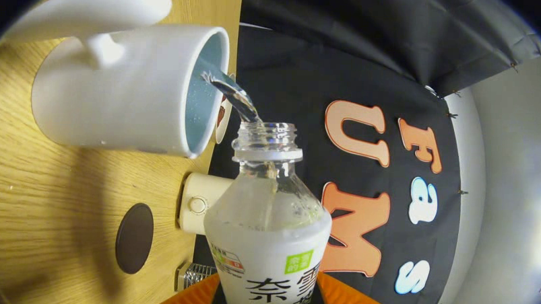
[INFO] farther item, the spot at pixel x=420, y=46 vs the white cup at pixel x=122, y=97: The spot at pixel x=420, y=46
[INFO] farther item, the spot at pixel x=247, y=153 vs the black cloth wall at pixel x=372, y=31: The black cloth wall at pixel x=372, y=31
[INFO] farther item, the spot at pixel x=405, y=170 vs the spot at pixel x=341, y=279: The spot at pixel x=405, y=170
[INFO] depth to the spot at pixel x=248, y=81: 83.4 centimeters
[INFO] viewer distance to the spot at pixel x=298, y=101: 83.7 centimeters
[INFO] the spot at pixel x=281, y=89 depth: 84.6 centimeters
